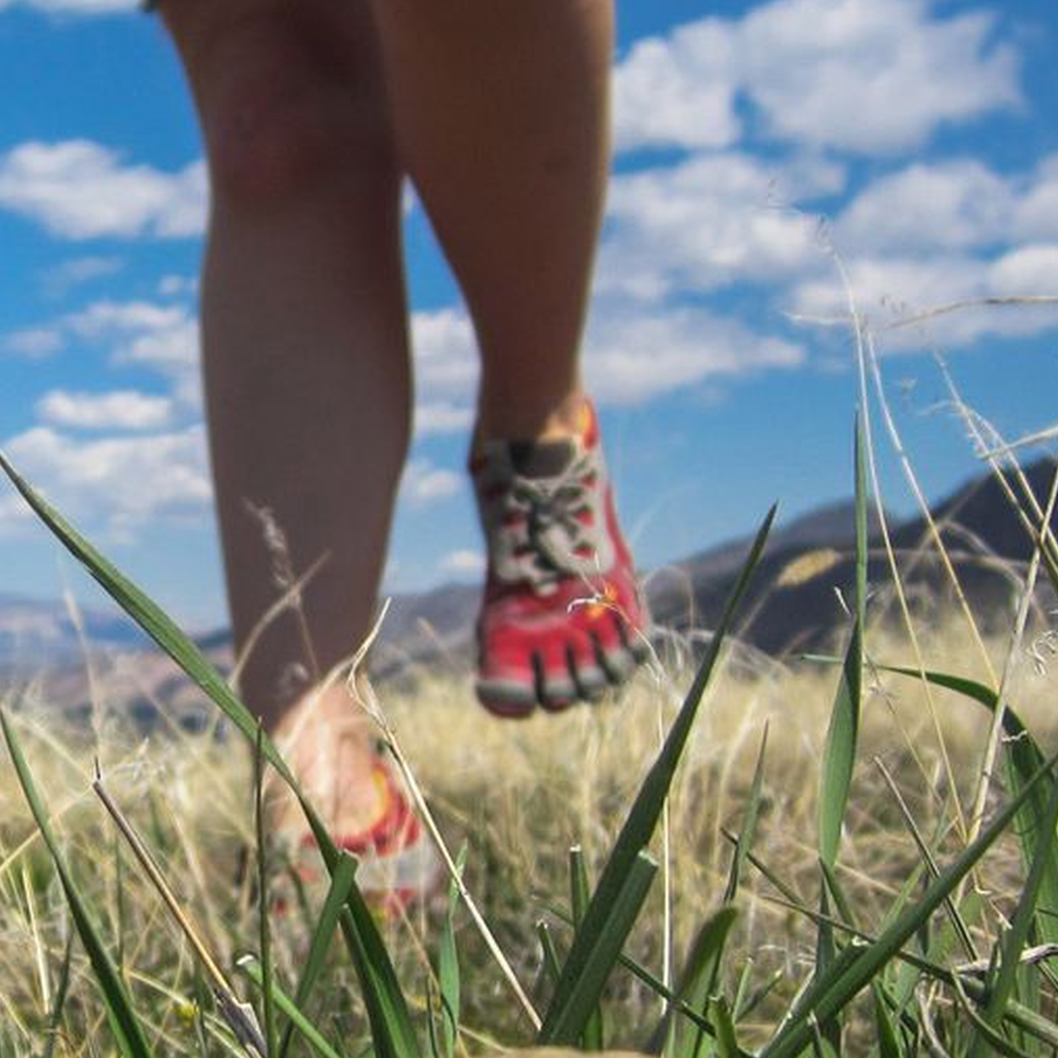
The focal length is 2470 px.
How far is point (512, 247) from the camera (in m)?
1.208
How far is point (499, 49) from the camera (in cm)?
109.8
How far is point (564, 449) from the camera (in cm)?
133.2
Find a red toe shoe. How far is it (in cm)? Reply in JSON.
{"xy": [551, 574], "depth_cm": 130.9}
